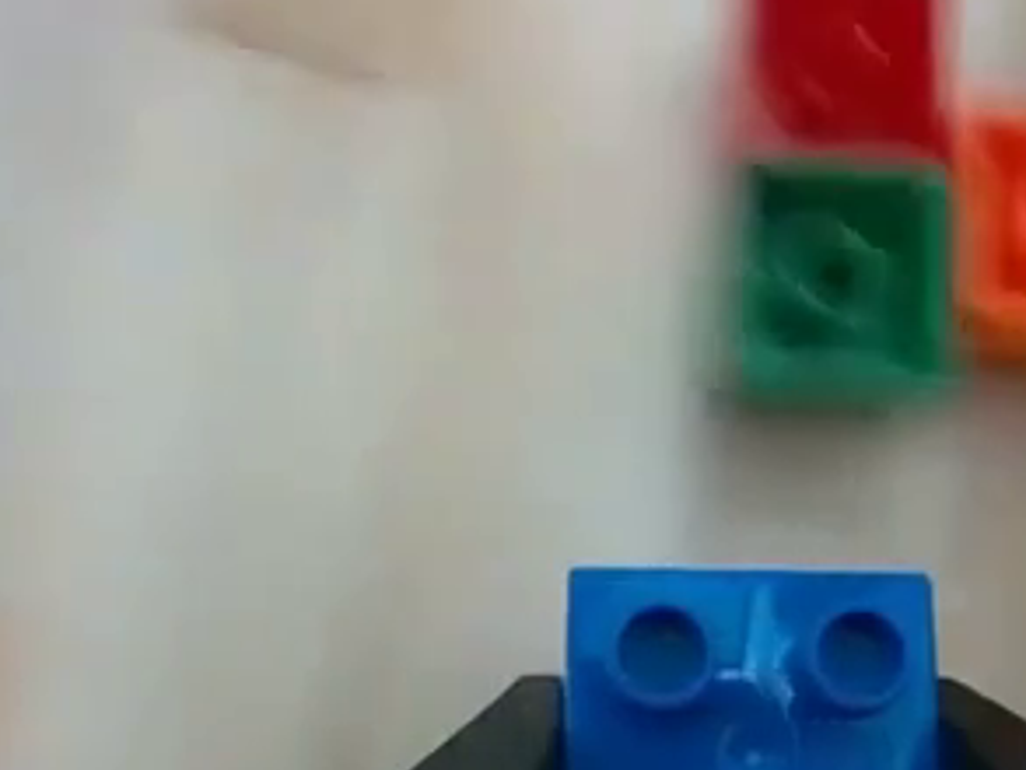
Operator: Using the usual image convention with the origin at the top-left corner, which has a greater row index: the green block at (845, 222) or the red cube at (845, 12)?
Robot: the green block
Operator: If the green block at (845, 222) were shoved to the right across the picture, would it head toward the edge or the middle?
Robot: the edge
